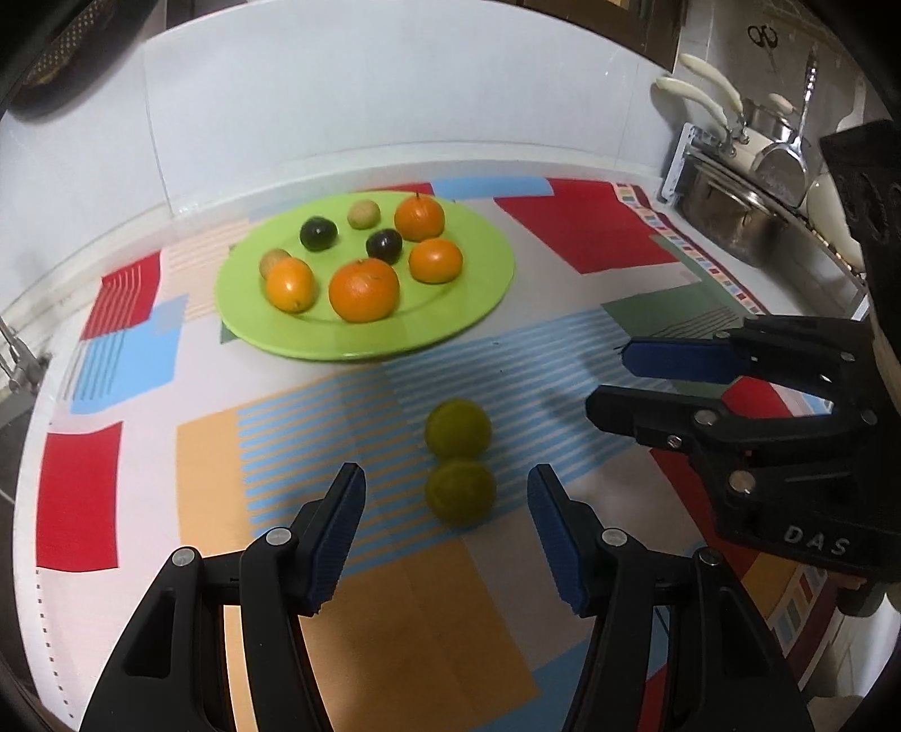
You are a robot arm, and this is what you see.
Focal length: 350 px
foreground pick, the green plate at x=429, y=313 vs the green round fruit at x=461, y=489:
The green round fruit.
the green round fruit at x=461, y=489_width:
27 mm.
